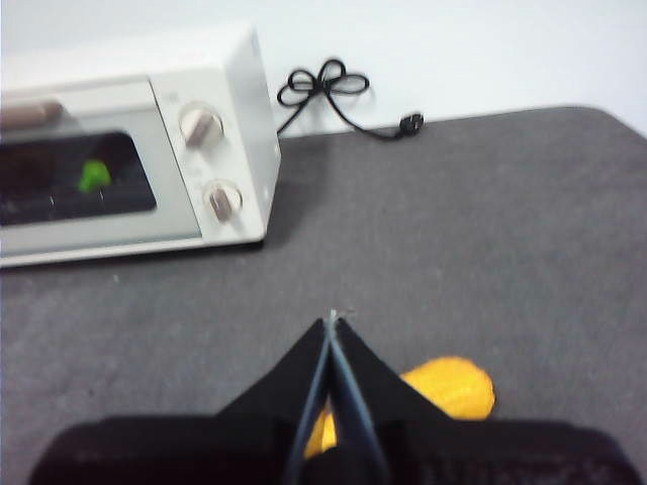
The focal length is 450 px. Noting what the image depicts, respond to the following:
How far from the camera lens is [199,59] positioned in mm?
380

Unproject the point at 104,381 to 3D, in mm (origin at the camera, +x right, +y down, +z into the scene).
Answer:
(-181, 113, 366)

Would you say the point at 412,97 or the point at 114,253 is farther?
the point at 412,97

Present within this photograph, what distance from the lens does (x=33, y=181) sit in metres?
0.432

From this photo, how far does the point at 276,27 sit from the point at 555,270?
1.761ft

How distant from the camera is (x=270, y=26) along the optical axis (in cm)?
70.1

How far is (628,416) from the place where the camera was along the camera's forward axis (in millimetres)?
299

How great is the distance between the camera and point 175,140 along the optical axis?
0.407 m

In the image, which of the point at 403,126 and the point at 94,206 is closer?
the point at 94,206

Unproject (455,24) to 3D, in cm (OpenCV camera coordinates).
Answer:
(19.0, -33.3, 70.4)

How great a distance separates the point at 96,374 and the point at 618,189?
57.6 cm

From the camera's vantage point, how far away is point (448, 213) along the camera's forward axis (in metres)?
0.529

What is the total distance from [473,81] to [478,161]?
0.193m

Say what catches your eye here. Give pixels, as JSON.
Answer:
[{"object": "power cord", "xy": [322, 87]}]

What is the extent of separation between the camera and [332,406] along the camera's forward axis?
11.8cm

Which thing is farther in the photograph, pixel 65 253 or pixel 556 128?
pixel 556 128

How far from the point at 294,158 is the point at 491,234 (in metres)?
0.340

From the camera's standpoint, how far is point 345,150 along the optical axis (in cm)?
71.3
